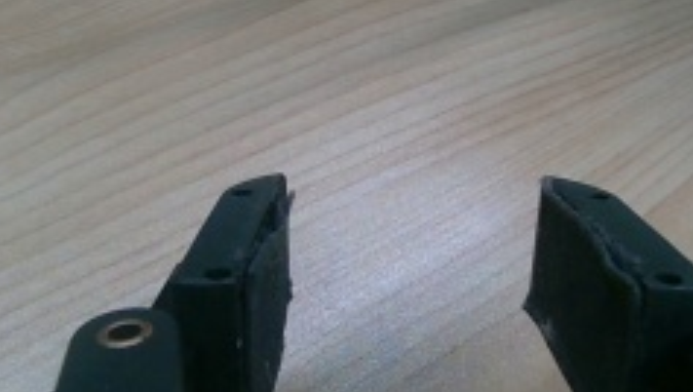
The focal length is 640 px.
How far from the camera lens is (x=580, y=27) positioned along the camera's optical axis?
0.193 metres

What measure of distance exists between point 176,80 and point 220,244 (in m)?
0.102

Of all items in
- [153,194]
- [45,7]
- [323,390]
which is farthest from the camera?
[45,7]

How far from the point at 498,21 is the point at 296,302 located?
113mm

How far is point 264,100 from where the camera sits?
165 millimetres

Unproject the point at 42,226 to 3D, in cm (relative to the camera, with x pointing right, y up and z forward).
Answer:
(-6.5, -0.7, 13.6)

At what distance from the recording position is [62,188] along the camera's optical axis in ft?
0.470

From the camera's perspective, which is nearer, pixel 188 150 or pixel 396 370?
pixel 396 370

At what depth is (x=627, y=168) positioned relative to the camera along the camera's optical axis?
0.158 meters

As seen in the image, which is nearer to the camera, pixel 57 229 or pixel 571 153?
pixel 57 229

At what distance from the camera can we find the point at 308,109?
16.4cm

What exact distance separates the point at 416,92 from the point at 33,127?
3.81 inches

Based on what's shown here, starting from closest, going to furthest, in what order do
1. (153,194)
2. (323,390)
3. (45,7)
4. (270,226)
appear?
(270,226) < (323,390) < (153,194) < (45,7)

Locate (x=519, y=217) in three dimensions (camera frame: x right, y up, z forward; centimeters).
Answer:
(4.0, -0.5, 14.6)

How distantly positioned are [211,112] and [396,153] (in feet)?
0.156

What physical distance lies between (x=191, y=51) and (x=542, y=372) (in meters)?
0.121

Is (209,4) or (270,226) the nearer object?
(270,226)

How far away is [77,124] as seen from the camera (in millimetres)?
156

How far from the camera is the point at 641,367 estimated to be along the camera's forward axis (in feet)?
0.223

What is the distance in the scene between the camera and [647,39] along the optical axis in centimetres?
19.2

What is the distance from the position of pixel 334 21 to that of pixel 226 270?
130 mm

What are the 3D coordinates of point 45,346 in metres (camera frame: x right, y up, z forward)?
(-0.057, -0.028, 0.120)

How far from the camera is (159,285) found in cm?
12.9
